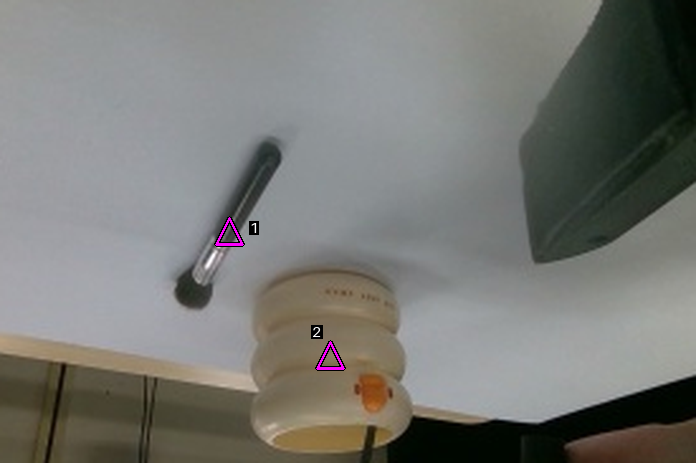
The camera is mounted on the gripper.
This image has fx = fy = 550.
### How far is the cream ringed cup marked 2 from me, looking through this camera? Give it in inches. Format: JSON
{"result_in": 12.9}

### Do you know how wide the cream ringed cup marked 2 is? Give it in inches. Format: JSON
{"result_in": 3.8}

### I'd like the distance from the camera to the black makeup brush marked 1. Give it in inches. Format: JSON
{"result_in": 11.8}

